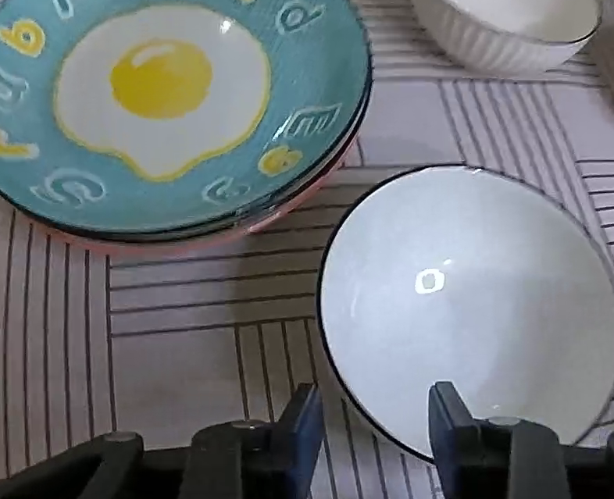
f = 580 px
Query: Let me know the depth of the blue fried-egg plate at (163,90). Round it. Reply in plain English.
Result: It's 0.28 m away.
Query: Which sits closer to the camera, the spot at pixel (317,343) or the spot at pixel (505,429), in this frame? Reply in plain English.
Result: Going with the spot at pixel (505,429).
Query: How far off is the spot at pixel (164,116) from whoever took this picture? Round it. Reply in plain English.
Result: Looks like 0.27 m.
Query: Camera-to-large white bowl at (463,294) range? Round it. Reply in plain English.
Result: Maybe 0.24 m.
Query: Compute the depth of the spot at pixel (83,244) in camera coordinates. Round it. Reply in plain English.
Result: Roughly 0.23 m.
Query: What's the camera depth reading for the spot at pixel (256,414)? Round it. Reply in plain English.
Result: The camera is 0.24 m from the spot at pixel (256,414).
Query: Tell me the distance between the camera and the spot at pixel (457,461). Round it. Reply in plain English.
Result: The spot at pixel (457,461) sits about 0.10 m away.
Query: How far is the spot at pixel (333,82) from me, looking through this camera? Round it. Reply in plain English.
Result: Approximately 0.27 m.
